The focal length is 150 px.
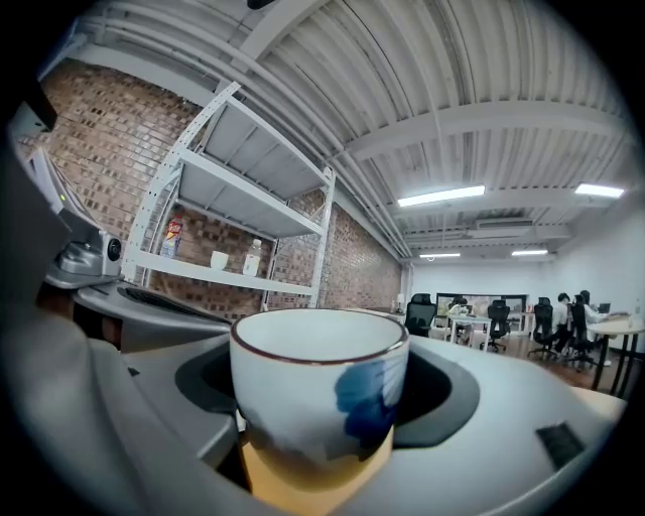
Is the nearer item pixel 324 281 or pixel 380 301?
pixel 324 281

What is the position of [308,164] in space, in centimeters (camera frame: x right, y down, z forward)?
(-8.9, -60.2, 89.9)

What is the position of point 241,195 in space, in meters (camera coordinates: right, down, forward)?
(-0.391, -0.300, 0.653)

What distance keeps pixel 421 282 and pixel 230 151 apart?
4.805 m

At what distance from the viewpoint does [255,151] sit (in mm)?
817

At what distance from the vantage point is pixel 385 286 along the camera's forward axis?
357.9cm

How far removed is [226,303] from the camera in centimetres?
105.2

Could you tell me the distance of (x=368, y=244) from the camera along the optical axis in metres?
2.854

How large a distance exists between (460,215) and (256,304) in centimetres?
373.7

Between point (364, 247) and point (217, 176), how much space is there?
8.343ft

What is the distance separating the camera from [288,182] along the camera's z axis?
112.2cm

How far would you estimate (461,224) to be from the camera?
2635 millimetres

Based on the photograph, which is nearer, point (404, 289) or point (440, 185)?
point (440, 185)

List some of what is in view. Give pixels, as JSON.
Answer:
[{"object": "cup", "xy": [317, 385]}]

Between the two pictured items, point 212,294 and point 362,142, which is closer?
point 212,294

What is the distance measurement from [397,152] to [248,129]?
5.858ft

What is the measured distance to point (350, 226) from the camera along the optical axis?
2369 mm

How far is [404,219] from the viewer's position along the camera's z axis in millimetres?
3062
